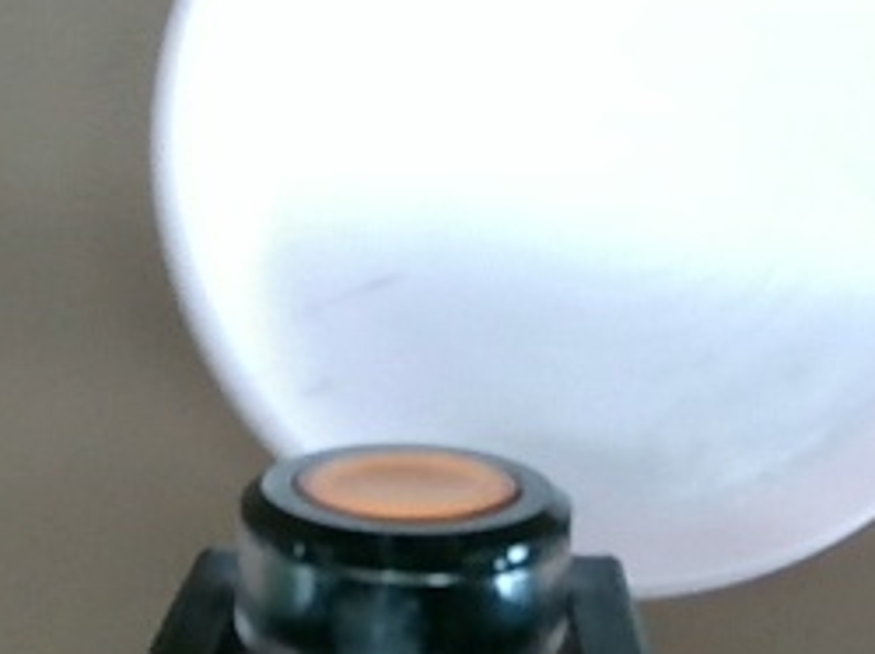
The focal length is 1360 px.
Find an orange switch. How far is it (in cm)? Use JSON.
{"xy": [404, 564], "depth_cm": 12.3}
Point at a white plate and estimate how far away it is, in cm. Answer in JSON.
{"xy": [617, 124], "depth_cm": 29.1}
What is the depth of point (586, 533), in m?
0.296
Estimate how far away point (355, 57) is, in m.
0.289
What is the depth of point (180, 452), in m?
0.301
